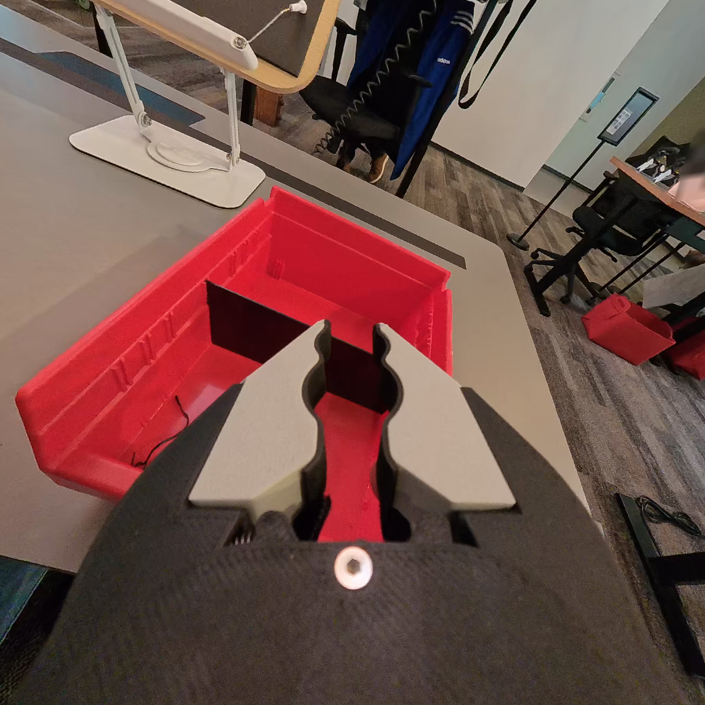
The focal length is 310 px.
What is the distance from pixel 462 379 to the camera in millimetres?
403

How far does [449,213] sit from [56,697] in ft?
10.538

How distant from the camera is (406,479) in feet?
0.226

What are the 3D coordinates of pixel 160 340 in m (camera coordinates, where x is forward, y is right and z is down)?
(0.214, -0.132, -0.008)

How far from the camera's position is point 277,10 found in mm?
354

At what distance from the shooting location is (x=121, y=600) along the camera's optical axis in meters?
0.048

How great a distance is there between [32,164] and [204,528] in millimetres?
526

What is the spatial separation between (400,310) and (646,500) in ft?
5.766

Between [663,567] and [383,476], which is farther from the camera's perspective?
[663,567]

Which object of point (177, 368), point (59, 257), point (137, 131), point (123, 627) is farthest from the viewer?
point (137, 131)

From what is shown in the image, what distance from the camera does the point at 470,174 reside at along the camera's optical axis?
396.5 cm

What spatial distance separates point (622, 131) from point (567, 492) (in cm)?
338.8

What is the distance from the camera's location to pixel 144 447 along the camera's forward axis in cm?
22.4

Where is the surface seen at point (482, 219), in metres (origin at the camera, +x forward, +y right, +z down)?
(3.071, 1.279, -1.311)

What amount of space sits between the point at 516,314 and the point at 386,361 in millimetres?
553

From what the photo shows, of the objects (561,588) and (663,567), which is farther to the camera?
(663,567)

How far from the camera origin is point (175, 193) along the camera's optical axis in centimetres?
42.8

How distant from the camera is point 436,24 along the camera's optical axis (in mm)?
1535

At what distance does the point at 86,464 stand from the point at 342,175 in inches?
27.14

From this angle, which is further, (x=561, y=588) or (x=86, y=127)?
(x=86, y=127)

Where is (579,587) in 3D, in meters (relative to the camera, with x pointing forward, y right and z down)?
(0.051, 0.037, 0.039)

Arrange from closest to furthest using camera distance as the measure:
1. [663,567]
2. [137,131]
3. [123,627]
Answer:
1. [123,627]
2. [137,131]
3. [663,567]

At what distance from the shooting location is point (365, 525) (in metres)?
0.237
